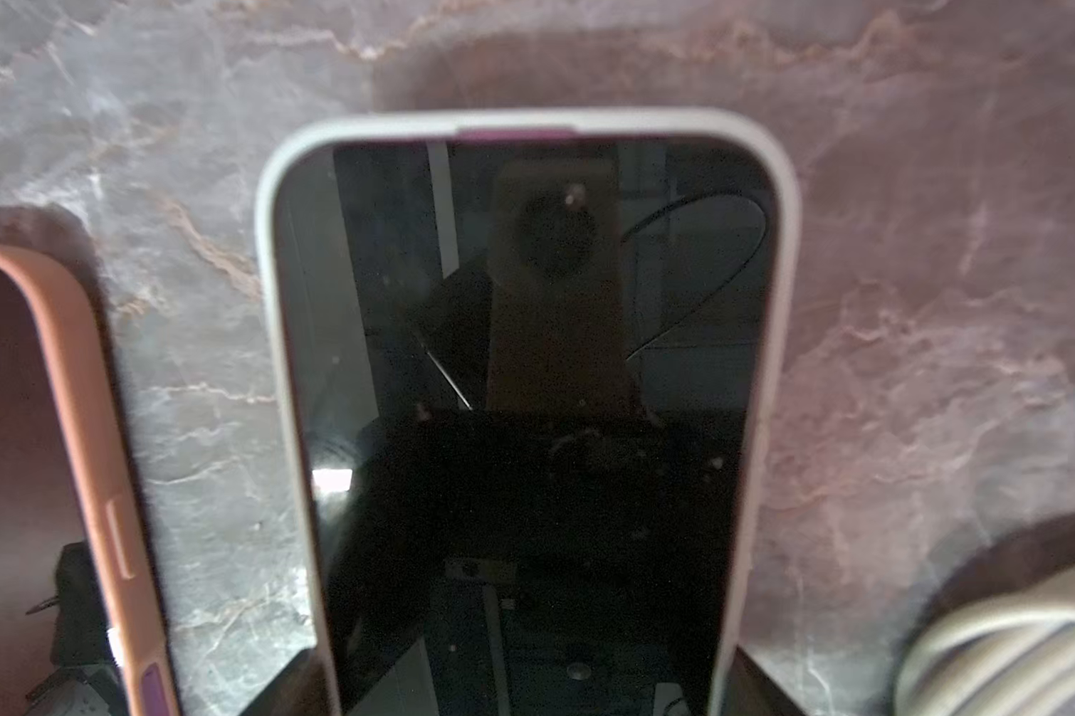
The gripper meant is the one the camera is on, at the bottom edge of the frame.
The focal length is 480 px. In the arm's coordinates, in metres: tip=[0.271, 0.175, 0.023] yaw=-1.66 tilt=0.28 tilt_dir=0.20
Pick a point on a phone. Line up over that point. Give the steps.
Phone: pixel (5, 675)
Going straight down, the gripper lands at: (517, 652)
Error right in the image: about -0.122 m
Error up in the image: about -0.015 m
Image right, in the arm's axes = (cos(yaw), sin(yaw)) = (cos(-1.66), sin(-1.66)) = (-0.089, -0.996)
Image up, in the arm's axes = (-sin(yaw), cos(yaw)) = (0.996, -0.089)
Move = error right * image right + error up * image up = -0.122 * (-0.089, -0.996) + (-0.015) * (0.996, -0.089) = (-0.004, 0.123) m
Target = tip + move = (0.271, 0.175) + (-0.004, 0.123) = (0.267, 0.298) m
Length of the move = sqrt((-0.004)^2 + 0.123^2) = 0.123 m
Lined up before the move (within 0.02 m)? 0.123 >= 0.02, so no
